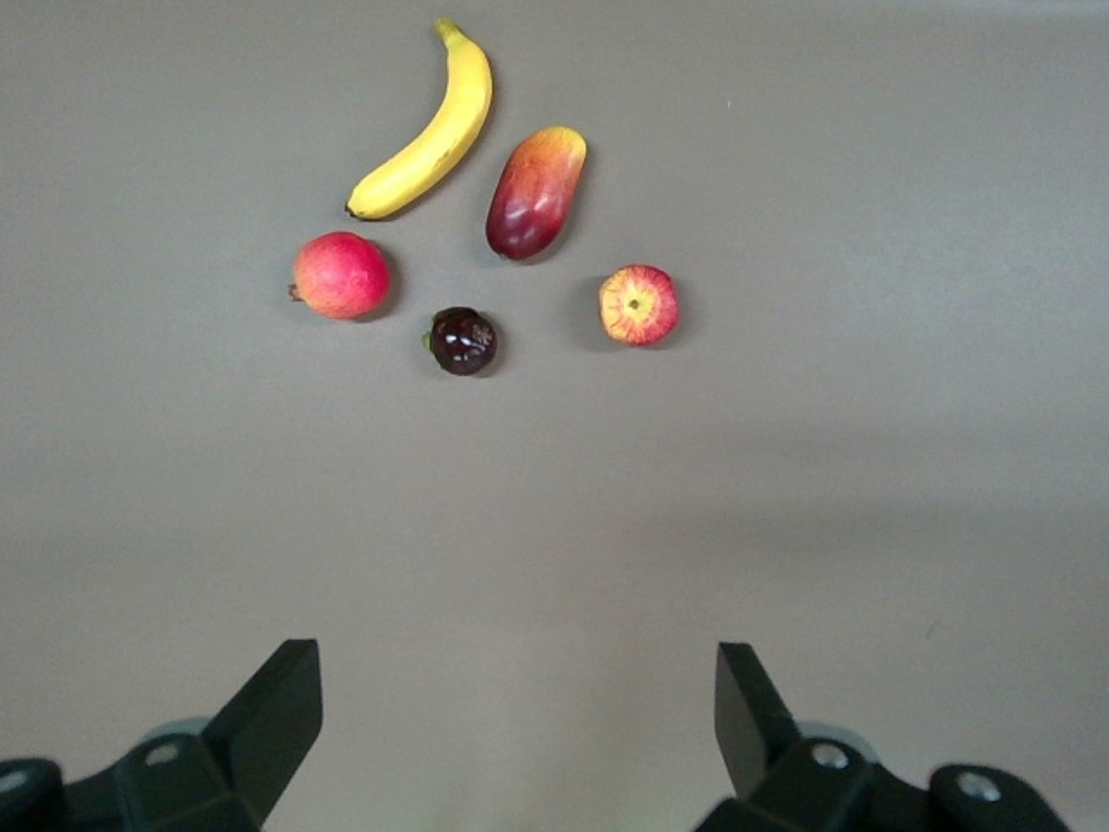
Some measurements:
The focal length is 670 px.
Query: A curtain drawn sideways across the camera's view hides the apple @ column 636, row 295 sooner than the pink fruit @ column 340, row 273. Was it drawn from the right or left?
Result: Right
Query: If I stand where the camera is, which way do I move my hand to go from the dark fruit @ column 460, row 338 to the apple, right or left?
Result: Right
